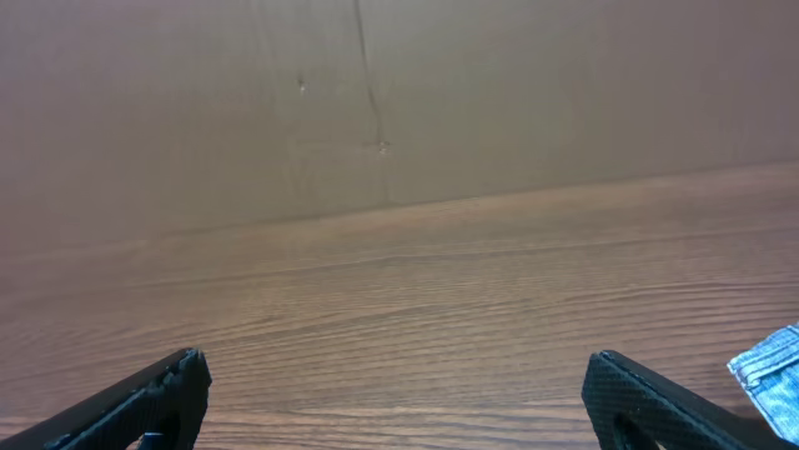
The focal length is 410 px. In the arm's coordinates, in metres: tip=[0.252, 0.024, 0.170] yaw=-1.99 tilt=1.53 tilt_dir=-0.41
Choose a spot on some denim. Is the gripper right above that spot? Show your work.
Denim: pixel (764, 368)
Spot straight below the gripper: below the image
Gap right in the image ~ 0.174 m
Gap up in the image ~ 0.088 m
Image right, in the arm's axes = (cos(yaw), sin(yaw)) = (cos(-1.99), sin(-1.99)) = (-0.407, -0.913)
Image up, in the arm's axes = (-sin(yaw), cos(yaw)) = (0.913, -0.407)
Move = gap right * image right + gap up * image up = 0.174 * (-0.407, -0.913) + 0.088 * (0.913, -0.407) = (0.010, -0.195) m
Target = tip + move = (0.252, 0.024) + (0.010, -0.195) = (0.262, -0.171) m
Length of the move = sqrt(0.010**2 + (-0.195)**2) = 0.195 m
Lined up (within 0.02 m)? 0.195 >= 0.02, so no
